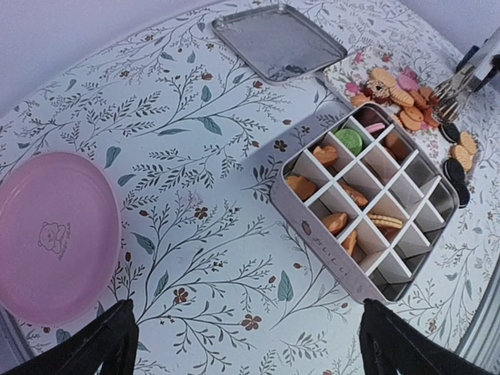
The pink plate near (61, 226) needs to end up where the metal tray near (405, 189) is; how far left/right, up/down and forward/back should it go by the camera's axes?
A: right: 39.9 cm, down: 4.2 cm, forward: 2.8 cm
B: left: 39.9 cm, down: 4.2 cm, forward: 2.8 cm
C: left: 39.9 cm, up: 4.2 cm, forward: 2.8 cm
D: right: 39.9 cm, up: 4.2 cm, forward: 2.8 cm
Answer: D
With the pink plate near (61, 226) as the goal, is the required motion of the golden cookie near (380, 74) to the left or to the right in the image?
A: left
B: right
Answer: A
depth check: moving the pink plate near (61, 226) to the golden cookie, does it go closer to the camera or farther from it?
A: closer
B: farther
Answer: B
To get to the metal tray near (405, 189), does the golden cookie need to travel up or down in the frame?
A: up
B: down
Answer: B
